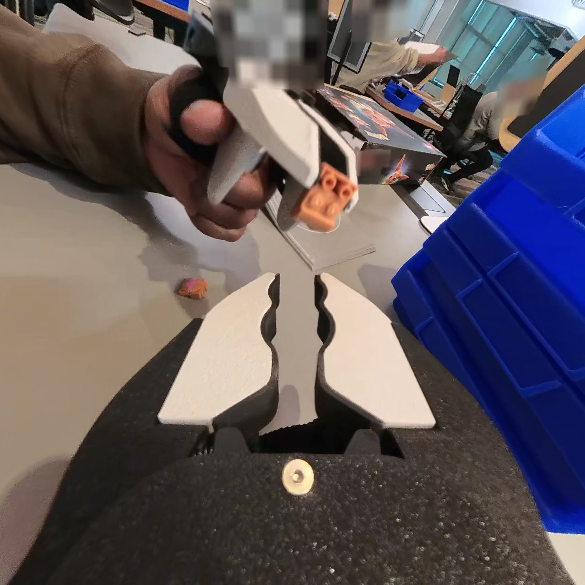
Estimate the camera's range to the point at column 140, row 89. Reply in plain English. Around 18.2 centimetres.
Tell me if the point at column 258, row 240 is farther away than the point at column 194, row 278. Yes
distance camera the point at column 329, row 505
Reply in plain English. It's about 4.6 centimetres away.
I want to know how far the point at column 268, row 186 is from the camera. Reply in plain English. It's roughly 17.5 centimetres from the lens.
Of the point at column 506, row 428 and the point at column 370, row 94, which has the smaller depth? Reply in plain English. The point at column 506, row 428.
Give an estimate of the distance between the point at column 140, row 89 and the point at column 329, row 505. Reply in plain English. Estimated: 24.8 centimetres.
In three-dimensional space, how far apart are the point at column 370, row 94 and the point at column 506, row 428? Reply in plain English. The distance is about 261.9 centimetres.
